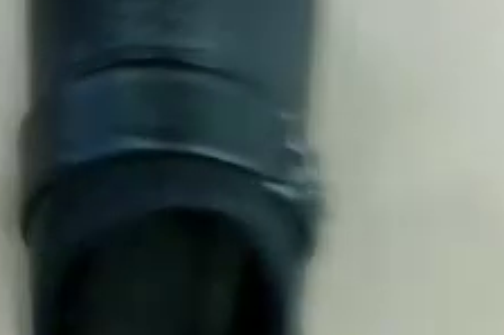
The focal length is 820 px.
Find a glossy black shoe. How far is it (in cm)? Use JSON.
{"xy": [169, 183], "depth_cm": 17.8}
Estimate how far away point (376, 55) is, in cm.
27.5
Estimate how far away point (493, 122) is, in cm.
28.9
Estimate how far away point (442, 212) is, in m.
0.295
